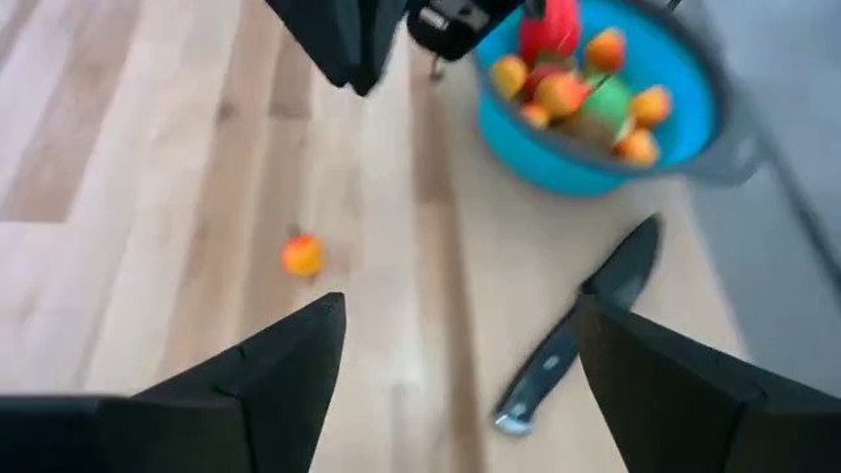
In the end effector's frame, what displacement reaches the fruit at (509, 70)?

right by 0.055m; up by 0.062m; forward by 0.248m

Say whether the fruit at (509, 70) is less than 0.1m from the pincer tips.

no

